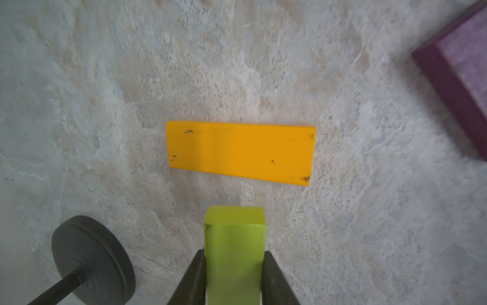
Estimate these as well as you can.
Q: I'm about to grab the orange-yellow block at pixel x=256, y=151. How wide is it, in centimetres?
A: 3
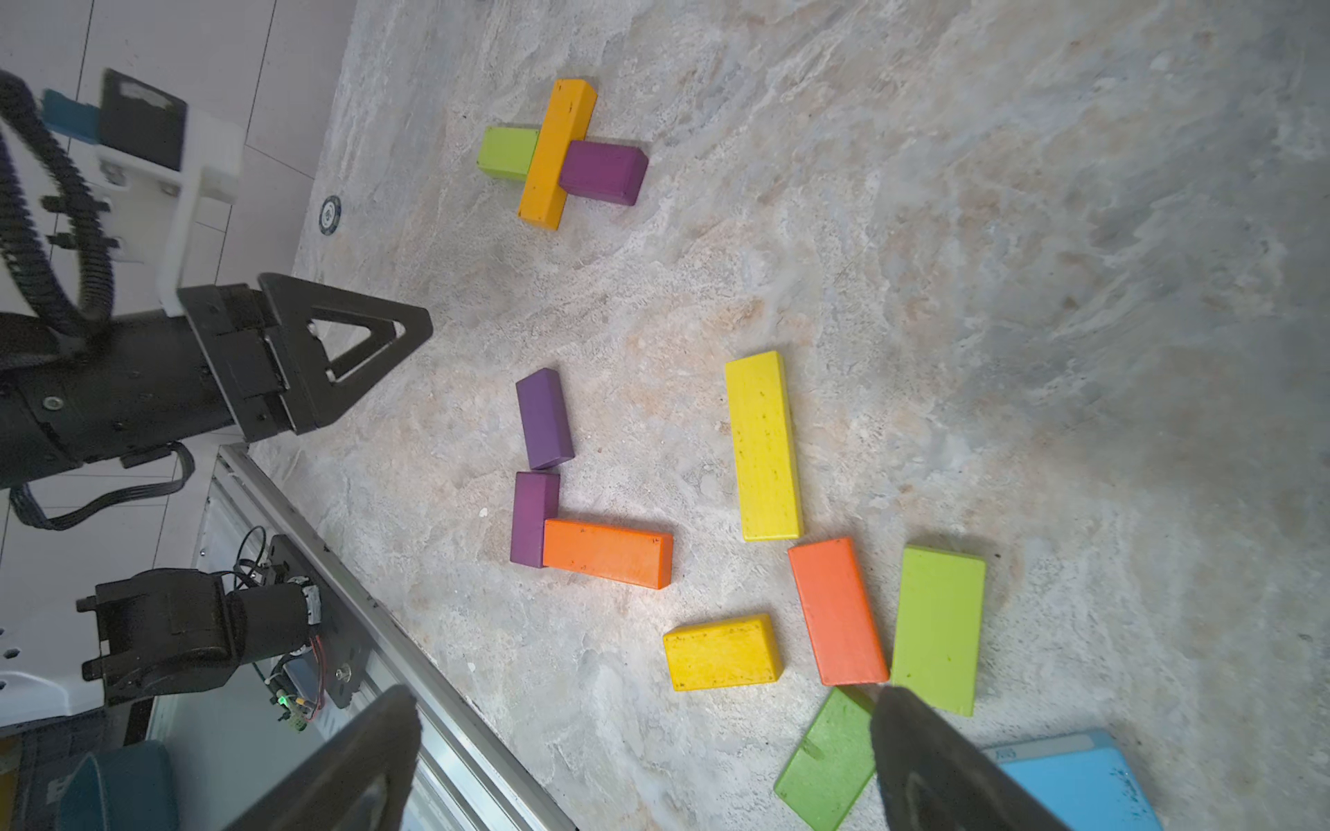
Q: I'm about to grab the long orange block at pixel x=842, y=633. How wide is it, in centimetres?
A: 3
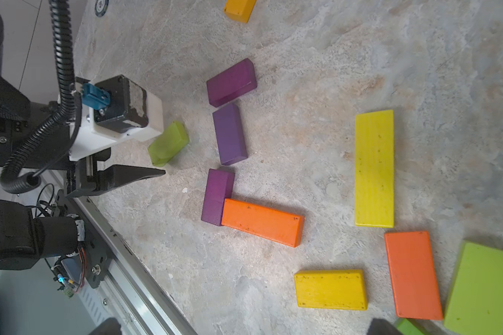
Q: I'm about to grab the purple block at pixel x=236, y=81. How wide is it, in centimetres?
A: 3
